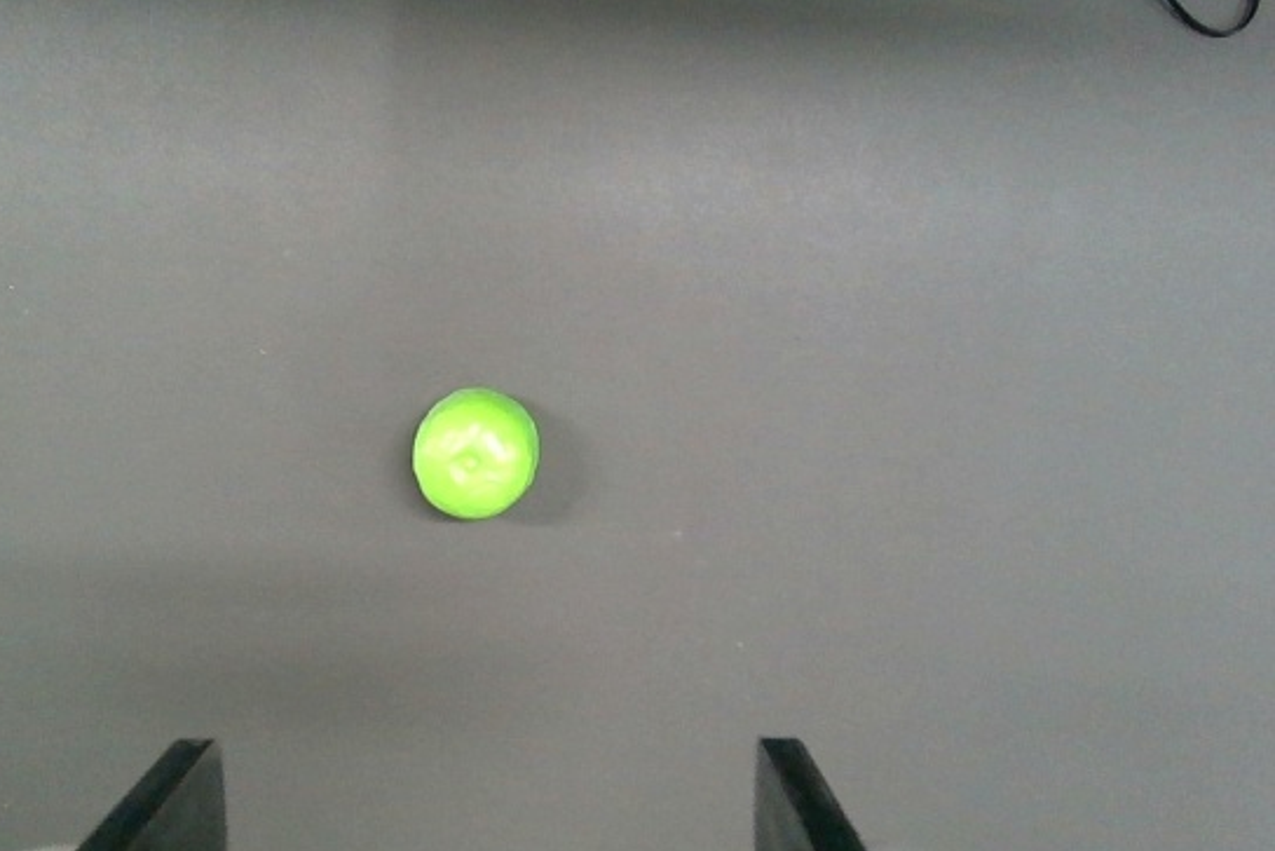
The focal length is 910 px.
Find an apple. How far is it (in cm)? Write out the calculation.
Pixel: (476, 453)
Edges: (475, 387), (475, 519)
Size in the image = 519 - 387 = 132 px
Real size ≈ 7.7 cm
Depth = focal length × real size / size in the image = 910 × 7.7 / 132 = 53.1 cm
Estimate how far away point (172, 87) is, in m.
0.558
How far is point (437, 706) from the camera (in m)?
0.615
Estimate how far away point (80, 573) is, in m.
0.605
